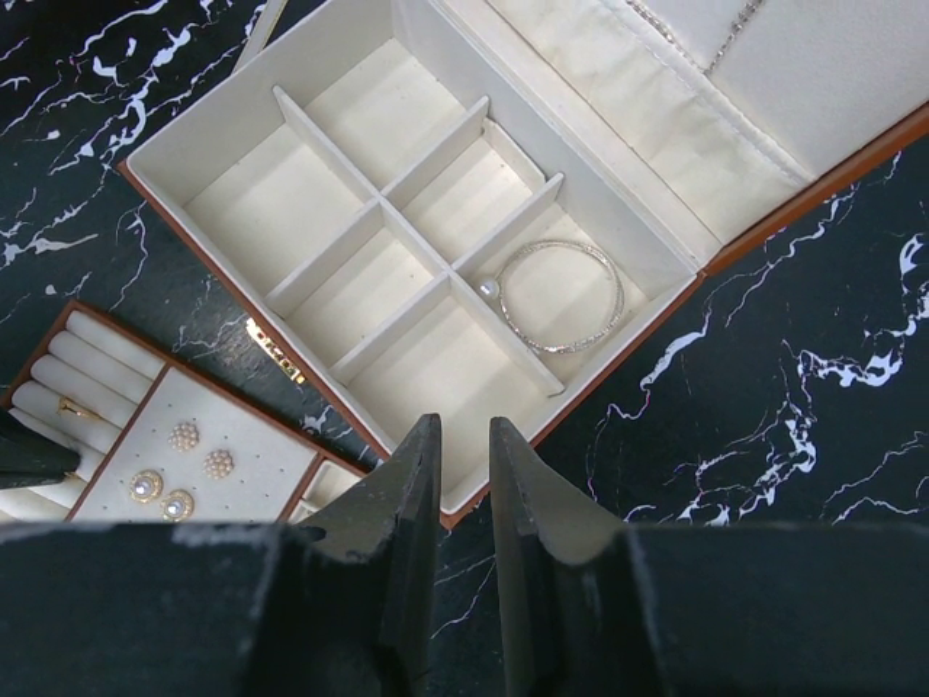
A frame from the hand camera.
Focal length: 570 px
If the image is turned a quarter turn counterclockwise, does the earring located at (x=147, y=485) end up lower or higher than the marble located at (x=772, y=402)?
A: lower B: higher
A

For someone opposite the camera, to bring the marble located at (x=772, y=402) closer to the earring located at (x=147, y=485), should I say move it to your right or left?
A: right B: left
A

